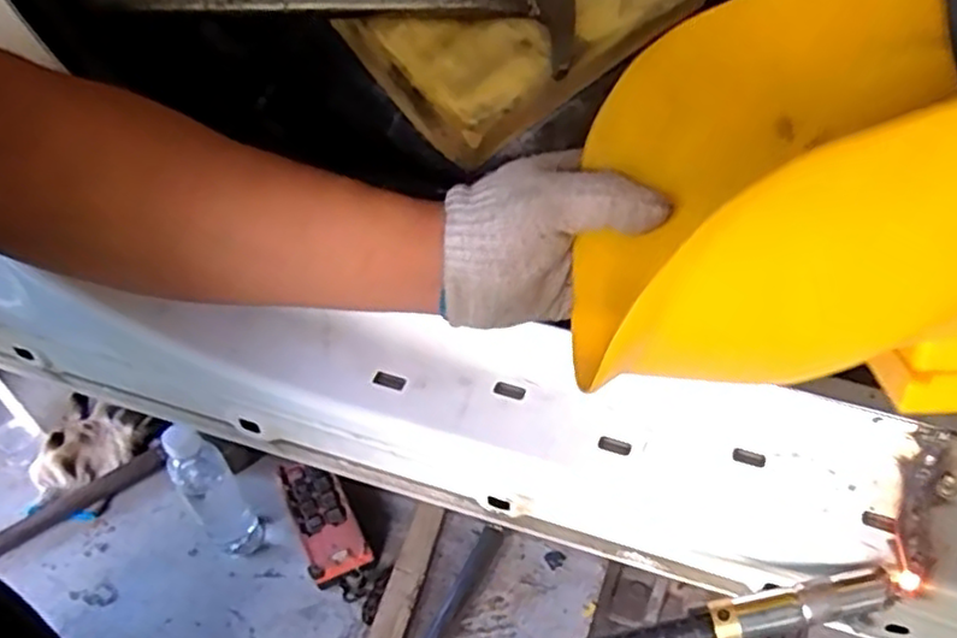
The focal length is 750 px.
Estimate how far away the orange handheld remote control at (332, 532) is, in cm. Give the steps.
Opposite edges: (287, 462), (341, 578)
Physical size parallel to the image plane ≈ 15.3 cm
Size in the image = sqrt((341 - 287)^2 + (578 - 462)^2) = 128 px
Depth = focal length * physical size / size in the image = 750 * 15.3 / 128 = 89.6 cm
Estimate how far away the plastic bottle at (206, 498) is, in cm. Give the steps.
Opposite edges: (169, 426), (252, 553)
Physical size parallel to the image plane ≈ 16.7 cm
Size in the image = sqrt((252 - 169)^2 + (553 - 426)^2) = 152 px
Depth = focal length * physical size / size in the image = 750 * 16.7 / 152 = 82.4 cm
